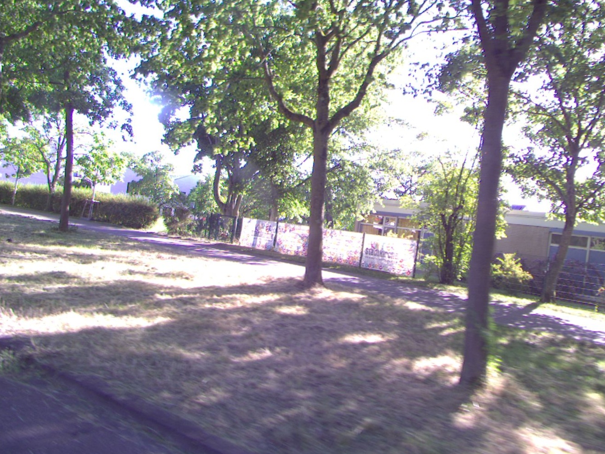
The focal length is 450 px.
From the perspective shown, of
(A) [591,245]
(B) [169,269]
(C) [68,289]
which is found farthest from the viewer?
(A) [591,245]

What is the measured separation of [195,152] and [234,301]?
79.9ft

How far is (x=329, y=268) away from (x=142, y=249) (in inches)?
260

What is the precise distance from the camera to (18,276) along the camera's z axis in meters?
8.39

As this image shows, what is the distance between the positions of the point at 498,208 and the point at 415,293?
8.82 m

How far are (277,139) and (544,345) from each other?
1642 cm

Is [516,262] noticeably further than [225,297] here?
Yes

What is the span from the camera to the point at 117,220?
29684 mm

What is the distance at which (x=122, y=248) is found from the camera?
15.5m

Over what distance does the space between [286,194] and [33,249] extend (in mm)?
11804

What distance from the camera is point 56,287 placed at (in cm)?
758

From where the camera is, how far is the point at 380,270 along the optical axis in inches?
711

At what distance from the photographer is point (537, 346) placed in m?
7.23

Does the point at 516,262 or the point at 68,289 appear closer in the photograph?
the point at 68,289

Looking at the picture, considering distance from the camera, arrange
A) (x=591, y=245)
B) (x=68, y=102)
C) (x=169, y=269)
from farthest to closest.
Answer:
(x=591, y=245), (x=68, y=102), (x=169, y=269)

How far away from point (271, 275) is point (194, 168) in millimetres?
21740

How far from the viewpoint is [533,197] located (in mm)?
18643

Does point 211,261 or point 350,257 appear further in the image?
point 350,257

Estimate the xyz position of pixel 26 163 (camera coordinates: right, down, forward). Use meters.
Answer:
(-23.35, -5.21, 41.73)

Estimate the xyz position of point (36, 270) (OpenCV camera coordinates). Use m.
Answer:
(-4.83, 0.78, 8.89)

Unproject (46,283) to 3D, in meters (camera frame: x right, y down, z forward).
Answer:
(-4.18, 0.91, 7.96)

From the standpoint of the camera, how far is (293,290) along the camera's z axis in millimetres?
10099

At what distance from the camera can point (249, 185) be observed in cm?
2531
